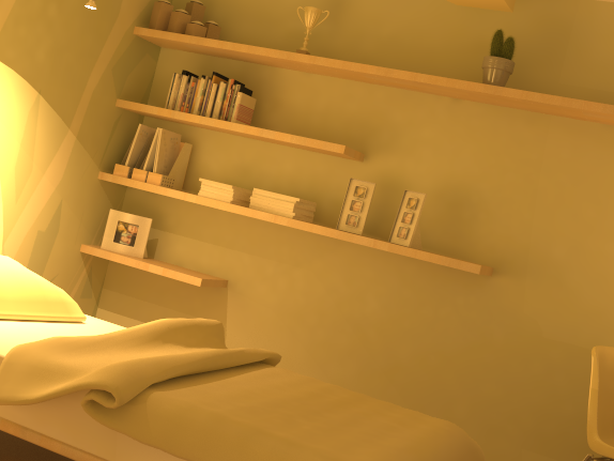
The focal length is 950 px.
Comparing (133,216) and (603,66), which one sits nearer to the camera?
(603,66)

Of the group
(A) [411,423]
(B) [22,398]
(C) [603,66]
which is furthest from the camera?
(C) [603,66]

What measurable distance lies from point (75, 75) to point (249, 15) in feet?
3.39

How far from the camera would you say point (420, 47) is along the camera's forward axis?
4.73 m

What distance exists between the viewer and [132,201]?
5278mm

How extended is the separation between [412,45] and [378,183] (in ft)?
2.34

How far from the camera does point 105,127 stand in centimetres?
497

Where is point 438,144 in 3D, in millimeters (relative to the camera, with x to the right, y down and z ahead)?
(641, -421, 4667)

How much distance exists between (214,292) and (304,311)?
523mm

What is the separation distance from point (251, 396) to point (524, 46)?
242 cm

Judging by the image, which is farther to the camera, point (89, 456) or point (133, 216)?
point (133, 216)

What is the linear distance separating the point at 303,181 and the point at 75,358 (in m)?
2.23

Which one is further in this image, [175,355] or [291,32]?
[291,32]

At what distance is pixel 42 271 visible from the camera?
4.77m

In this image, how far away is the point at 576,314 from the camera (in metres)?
4.38

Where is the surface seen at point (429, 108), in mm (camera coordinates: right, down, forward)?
(604, -604, 4696)

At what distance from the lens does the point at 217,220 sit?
200 inches

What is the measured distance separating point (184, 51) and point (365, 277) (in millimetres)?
1635

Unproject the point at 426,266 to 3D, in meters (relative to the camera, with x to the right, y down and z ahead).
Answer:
(0.58, 0.17, 4.65)

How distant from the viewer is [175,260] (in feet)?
16.9

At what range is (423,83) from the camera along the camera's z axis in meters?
4.45

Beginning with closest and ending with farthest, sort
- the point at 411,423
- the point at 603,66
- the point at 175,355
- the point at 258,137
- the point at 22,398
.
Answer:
the point at 22,398
the point at 175,355
the point at 411,423
the point at 603,66
the point at 258,137

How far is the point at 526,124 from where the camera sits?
4.52 meters
